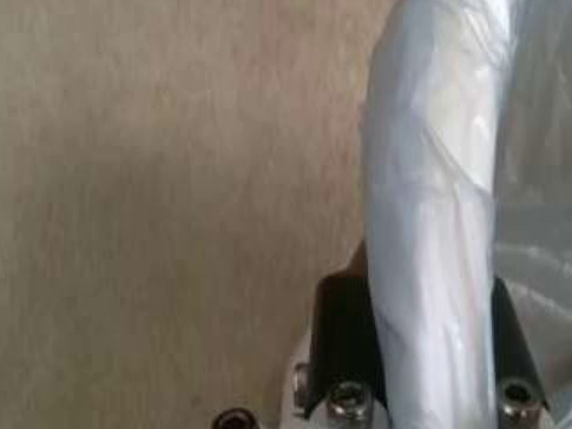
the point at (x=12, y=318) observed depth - 12 in
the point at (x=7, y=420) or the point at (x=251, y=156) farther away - the point at (x=251, y=156)
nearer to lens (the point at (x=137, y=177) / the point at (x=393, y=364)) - the point at (x=393, y=364)
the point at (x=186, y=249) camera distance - 13 in
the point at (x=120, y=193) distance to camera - 13 in
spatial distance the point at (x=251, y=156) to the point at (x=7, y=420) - 7 in
